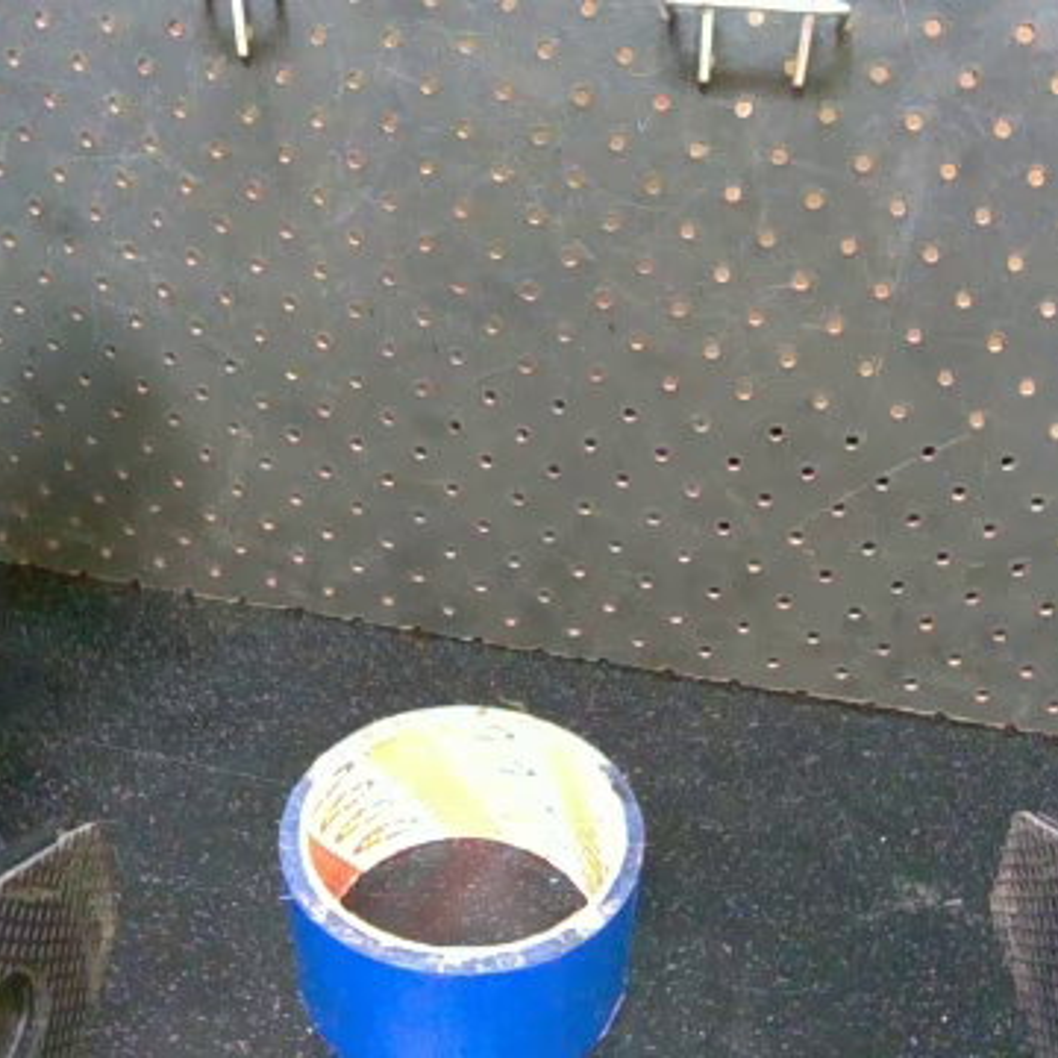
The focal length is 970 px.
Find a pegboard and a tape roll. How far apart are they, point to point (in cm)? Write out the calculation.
Pegboard: pixel (924, 386), depth ≈ 31.6 cm
Tape roll: pixel (454, 789), depth ≈ 28.7 cm
Gap in the image plane ≈ 19.6 cm
Depth gap = 31.6 - 28.7 = 2.9 cm
Straight-line distance = √(gap in the image plane² + depth gap²) = √(19.6² + 2.9²) = 19.8 cm
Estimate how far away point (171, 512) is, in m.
0.41
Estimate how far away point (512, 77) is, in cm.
30.6
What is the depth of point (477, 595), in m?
0.39
